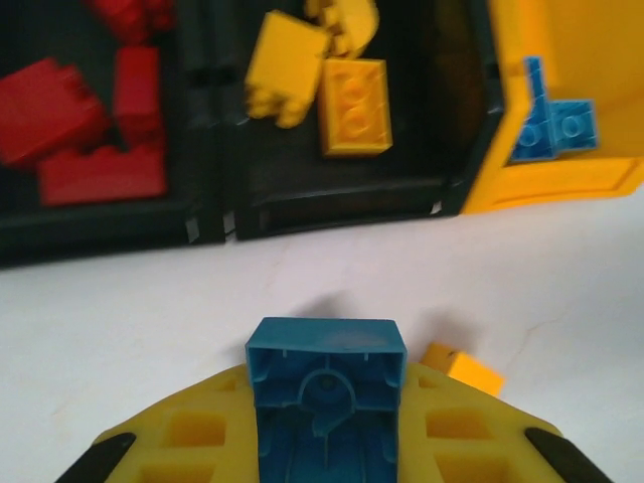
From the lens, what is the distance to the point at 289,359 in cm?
7.7

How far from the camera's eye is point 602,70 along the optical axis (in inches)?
9.40

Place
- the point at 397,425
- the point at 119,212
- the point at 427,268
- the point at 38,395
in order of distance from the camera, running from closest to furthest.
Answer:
the point at 397,425 → the point at 119,212 → the point at 38,395 → the point at 427,268

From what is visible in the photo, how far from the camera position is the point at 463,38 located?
17.6 cm

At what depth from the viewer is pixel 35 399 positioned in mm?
187

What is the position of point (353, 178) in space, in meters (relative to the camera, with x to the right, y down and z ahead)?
(0.018, -0.036, 0.229)

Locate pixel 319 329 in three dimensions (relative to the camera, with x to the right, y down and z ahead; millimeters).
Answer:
(-1, 18, 82)

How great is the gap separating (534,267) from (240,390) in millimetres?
235

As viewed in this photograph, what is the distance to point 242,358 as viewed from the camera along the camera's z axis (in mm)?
210

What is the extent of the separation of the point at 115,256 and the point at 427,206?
16.1 centimetres

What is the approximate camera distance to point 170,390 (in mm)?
201

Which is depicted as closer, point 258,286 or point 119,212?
point 119,212

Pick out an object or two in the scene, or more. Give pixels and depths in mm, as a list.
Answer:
- blue brick (325, 387): 76 mm

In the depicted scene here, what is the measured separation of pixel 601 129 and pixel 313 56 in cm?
18.5

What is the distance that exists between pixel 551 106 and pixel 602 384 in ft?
0.609

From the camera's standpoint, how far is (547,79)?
0.870 ft

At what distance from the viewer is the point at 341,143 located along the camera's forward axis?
0.676 feet

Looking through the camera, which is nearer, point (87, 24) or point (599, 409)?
point (87, 24)
